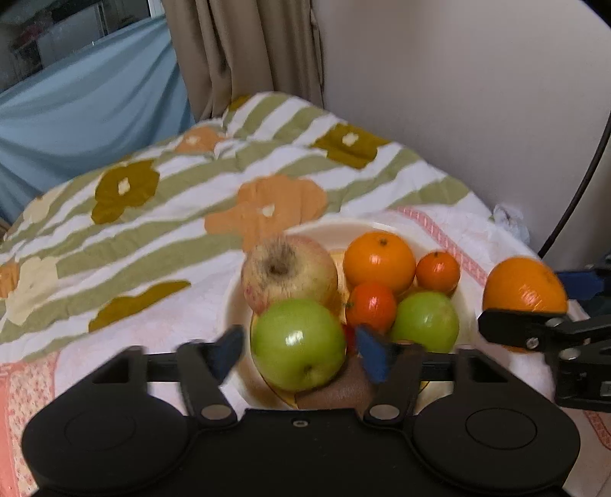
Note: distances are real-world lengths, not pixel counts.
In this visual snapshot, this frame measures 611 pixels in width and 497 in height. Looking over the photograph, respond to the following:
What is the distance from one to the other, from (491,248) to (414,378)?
10.49 inches

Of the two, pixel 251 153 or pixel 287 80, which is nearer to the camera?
pixel 251 153

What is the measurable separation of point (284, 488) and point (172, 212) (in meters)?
0.71

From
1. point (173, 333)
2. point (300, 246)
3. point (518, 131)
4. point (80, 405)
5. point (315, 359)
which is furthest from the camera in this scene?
point (518, 131)

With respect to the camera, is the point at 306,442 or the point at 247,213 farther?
the point at 247,213

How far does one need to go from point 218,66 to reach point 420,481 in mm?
1170

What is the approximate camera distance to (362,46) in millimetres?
844

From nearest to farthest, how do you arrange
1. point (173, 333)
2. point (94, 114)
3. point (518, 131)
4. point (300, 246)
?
point (300, 246) → point (173, 333) → point (518, 131) → point (94, 114)

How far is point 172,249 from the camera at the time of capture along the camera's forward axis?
0.56 meters

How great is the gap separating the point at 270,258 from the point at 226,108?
1.07 meters

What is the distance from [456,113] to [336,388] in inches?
35.65

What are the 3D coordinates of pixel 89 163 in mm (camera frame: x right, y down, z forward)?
(-997, -483, 1007)

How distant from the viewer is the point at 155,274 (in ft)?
1.74

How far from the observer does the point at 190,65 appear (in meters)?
0.85

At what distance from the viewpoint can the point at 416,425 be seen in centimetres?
5.4

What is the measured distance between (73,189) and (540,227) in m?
1.52

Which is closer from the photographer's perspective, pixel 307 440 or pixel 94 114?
pixel 307 440

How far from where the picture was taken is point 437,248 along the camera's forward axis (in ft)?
0.93

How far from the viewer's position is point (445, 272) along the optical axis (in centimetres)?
19.9

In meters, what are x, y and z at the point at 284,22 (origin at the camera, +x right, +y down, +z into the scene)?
(-0.073, -1.064, 0.905)

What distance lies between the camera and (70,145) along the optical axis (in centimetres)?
89.6

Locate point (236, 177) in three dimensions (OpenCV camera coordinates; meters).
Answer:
(-0.166, -0.226, 0.694)

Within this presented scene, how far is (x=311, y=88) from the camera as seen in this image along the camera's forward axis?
1.17 meters
